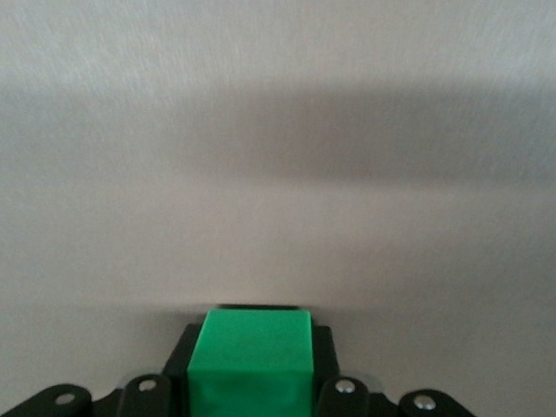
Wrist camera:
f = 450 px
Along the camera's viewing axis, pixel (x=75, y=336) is 6.2 inches out.
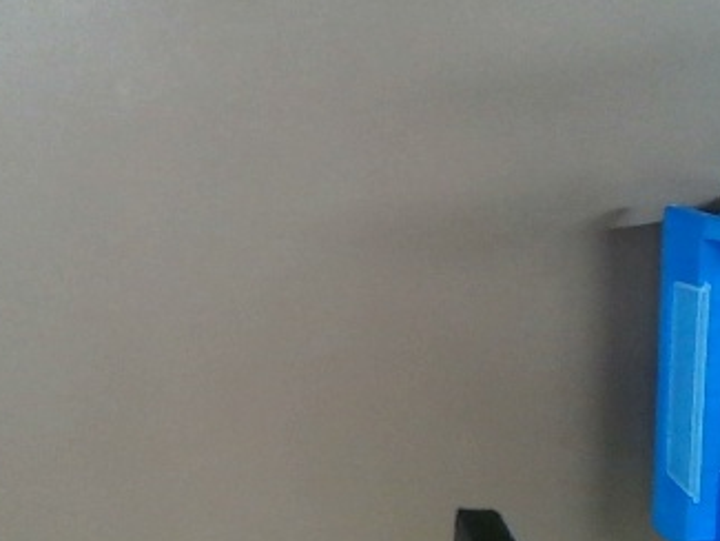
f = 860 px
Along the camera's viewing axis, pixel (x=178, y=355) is 24.6 inches out.
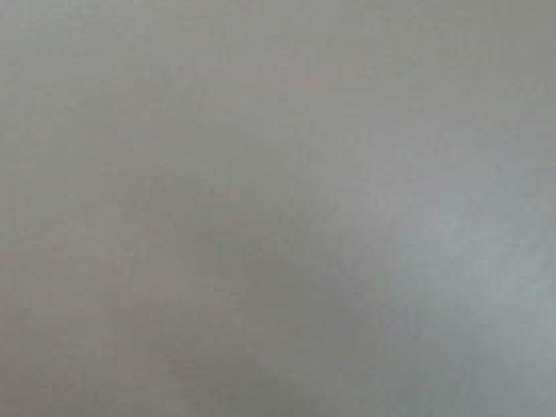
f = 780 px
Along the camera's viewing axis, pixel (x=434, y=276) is 20.6 inches out.
